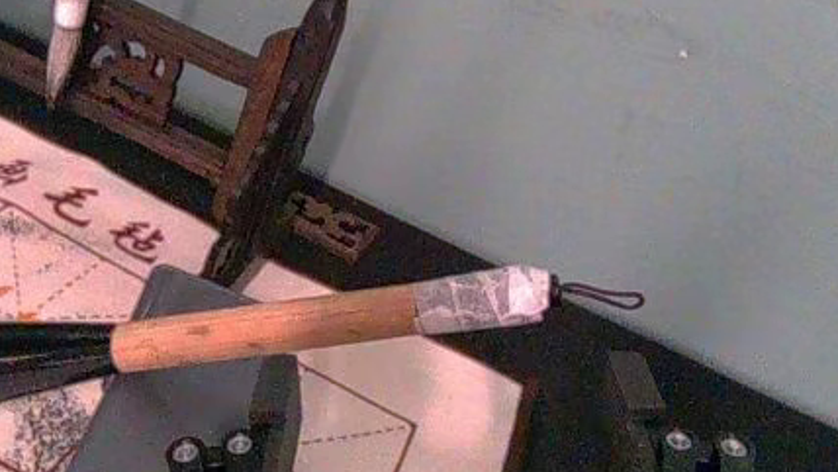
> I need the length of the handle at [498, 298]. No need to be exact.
12 centimetres
